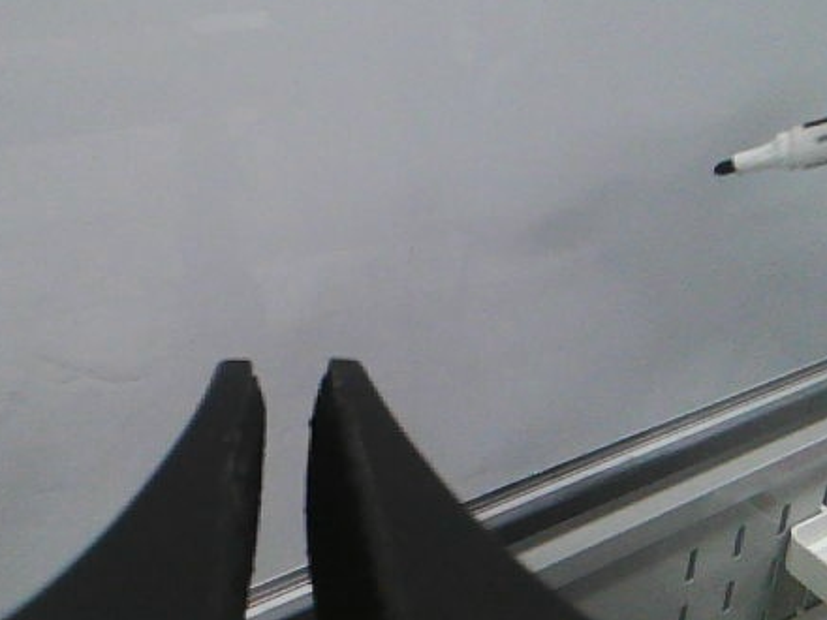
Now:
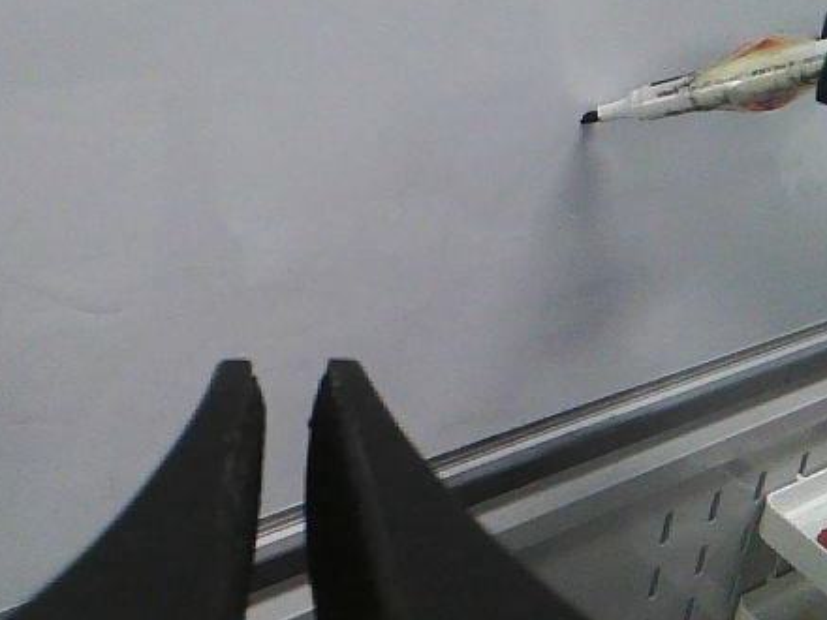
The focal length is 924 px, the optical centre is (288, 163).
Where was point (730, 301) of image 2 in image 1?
[747, 337]
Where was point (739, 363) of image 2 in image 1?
[759, 398]
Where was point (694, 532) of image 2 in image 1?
[720, 568]
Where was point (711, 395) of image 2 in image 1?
[732, 431]
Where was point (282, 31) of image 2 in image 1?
[295, 99]
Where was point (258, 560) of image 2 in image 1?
[286, 616]
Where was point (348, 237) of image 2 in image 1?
[365, 294]
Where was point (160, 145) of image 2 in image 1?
[179, 215]
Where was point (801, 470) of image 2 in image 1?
[825, 501]
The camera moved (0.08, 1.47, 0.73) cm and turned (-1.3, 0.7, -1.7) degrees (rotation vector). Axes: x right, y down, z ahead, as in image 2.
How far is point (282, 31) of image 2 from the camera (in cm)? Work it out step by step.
Same point in image 1: (295, 99)
Lens distortion: small
Without the rotation = (295, 99) rotated by (1.3, -0.7, 1.7) degrees = (286, 78)
Disparity in y = 78 - 31 = 47 px
Pixels from centre = 78 - 163 = -85 px
Depth = (focal length * move down - pixels from centre * move ahead) / disparity = (924 * 1.47 - (-85) * 0.73) / 47 = (1358.28 - (-62.05)) / 47 = 1420.33 / 47 = 30.2 cm
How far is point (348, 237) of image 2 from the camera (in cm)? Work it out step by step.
Same point in image 1: (365, 294)
Lens distortion: small
Without the rotation = (365, 294) rotated by (1.3, -0.7, 1.7) degrees = (350, 275)
Disparity in y = 275 - 237 = 38 px
Pixels from centre = 275 - 163 = 112 px
Depth = (focal length * move down - pixels from centre * move ahead) / disparity = (924 * 1.47 - 112 * 0.73) / 38 = (1358.28 - 81.76) / 38 = 1276.52 / 38 = 33.6 cm
